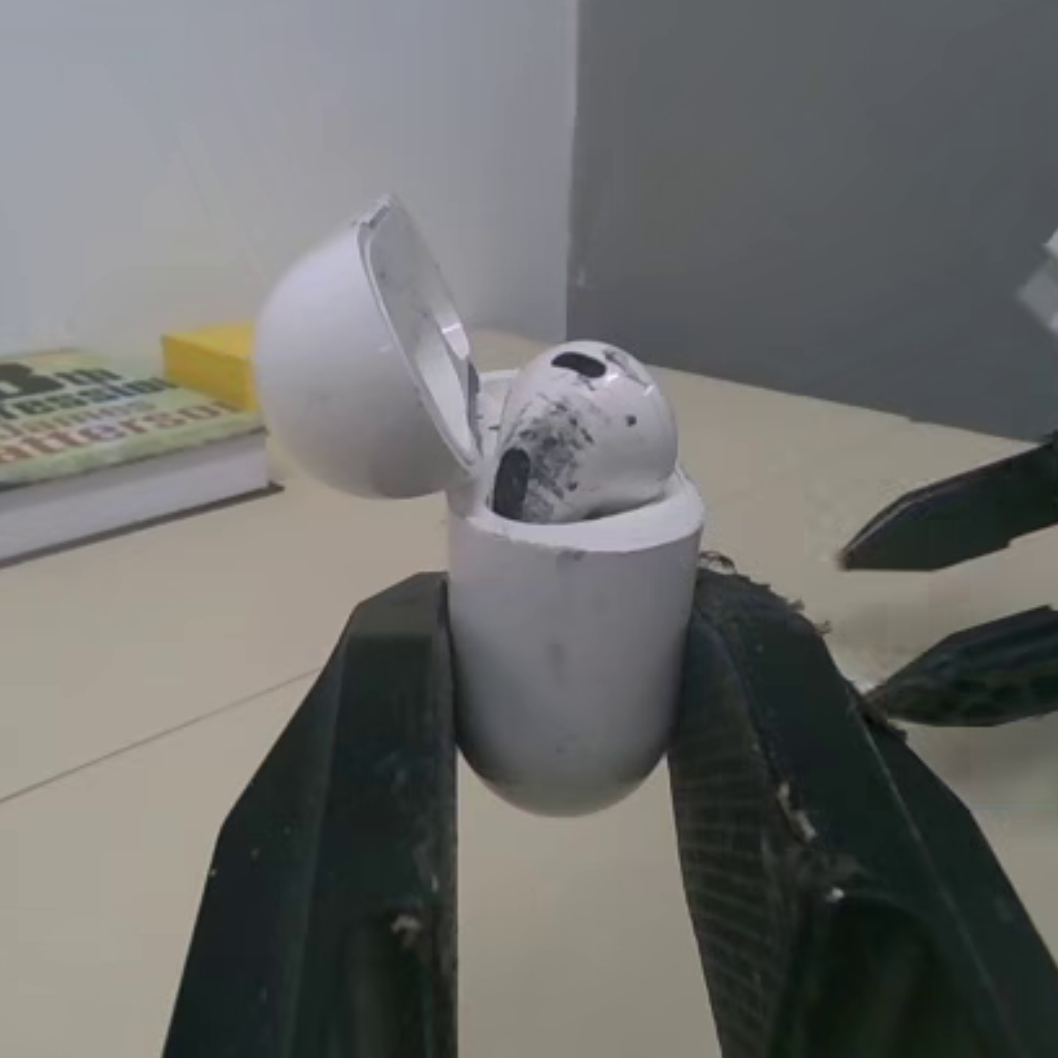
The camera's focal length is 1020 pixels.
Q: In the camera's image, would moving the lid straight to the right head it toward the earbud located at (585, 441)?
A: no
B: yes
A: B
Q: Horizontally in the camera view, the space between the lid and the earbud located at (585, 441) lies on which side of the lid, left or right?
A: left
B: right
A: B
